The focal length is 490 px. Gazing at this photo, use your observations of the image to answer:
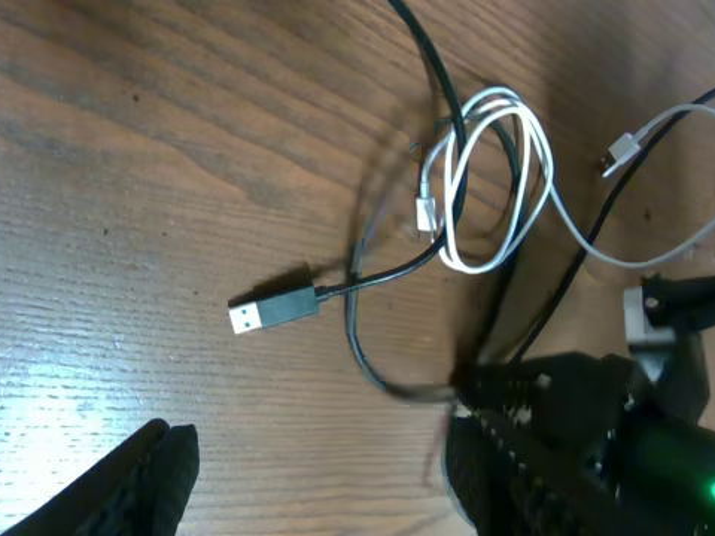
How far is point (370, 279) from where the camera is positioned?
245 millimetres

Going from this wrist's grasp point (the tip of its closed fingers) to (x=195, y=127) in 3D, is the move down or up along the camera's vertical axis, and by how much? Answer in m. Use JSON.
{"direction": "up", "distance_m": 0.089}

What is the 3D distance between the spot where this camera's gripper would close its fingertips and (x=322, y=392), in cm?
16.3

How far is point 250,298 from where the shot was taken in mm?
217

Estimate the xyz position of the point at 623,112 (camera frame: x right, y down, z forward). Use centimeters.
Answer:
(17.3, -10.2, 32.9)

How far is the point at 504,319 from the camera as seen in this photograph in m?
0.320

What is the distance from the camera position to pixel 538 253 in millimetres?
321

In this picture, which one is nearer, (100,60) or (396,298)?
(100,60)

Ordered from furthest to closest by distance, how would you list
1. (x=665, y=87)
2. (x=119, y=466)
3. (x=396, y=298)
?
(x=665, y=87) → (x=396, y=298) → (x=119, y=466)

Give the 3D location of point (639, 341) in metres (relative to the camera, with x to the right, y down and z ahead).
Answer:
(0.144, 0.038, 0.259)

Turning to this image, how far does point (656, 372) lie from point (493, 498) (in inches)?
8.46

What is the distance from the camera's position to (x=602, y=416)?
0.709ft

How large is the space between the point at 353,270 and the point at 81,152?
0.131 meters

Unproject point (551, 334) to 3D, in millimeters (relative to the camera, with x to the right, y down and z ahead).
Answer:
(137, 47, 354)

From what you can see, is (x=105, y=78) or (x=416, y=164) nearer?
(x=105, y=78)

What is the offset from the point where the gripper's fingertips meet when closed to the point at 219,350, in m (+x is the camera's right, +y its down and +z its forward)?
(-0.054, 0.004, 0.121)

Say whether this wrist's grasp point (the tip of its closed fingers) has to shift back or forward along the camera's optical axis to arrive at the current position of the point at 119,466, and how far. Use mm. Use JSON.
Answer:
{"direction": "back", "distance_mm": 28}

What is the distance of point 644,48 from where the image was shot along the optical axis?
323 mm

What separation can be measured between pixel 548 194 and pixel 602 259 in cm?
8.9

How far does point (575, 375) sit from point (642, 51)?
0.737 feet

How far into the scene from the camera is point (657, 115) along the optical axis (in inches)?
13.86

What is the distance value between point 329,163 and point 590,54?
186 millimetres

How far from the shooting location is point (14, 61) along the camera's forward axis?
0.481 ft

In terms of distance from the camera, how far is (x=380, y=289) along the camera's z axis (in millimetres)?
257

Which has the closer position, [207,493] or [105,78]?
[105,78]

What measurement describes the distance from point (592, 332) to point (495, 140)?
0.193m

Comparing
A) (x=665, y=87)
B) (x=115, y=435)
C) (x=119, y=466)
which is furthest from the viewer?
(x=665, y=87)
